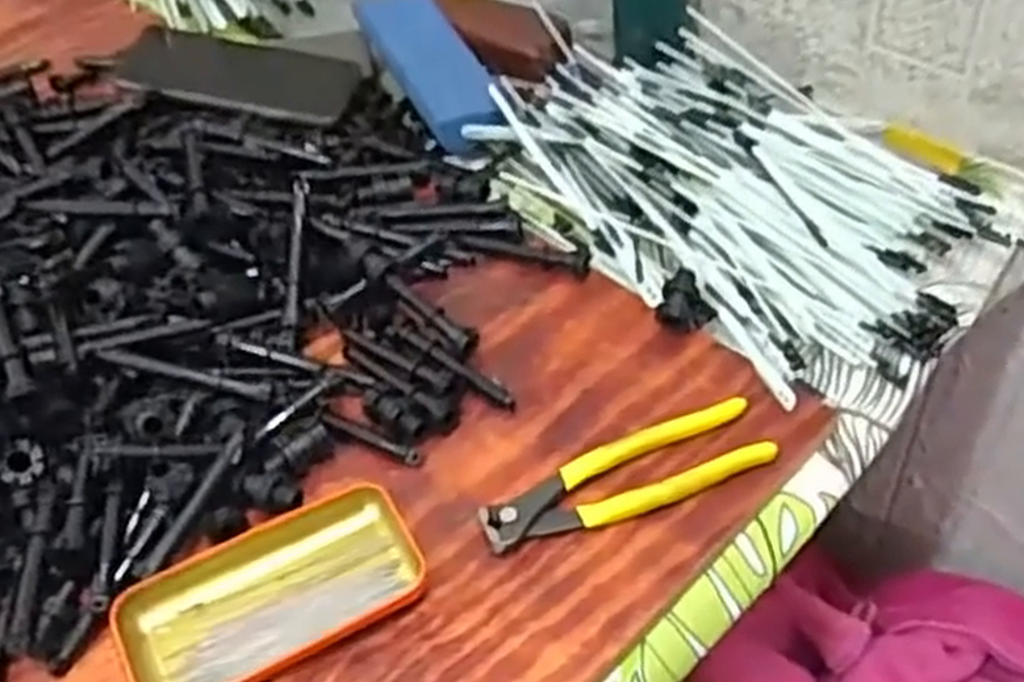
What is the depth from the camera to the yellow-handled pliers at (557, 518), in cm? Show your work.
Opposite edges: (492, 552), (775, 442)
Physical size parallel to the image plane ≈ 16.6 cm
Size in pixels = √((775 - 492)² + (552 - 442)²) = 304 px
Focal length ≈ 1000 px
Depth = focal length · physical size / size in pixels = 1000 · 16.6 / 304 = 54.6 cm
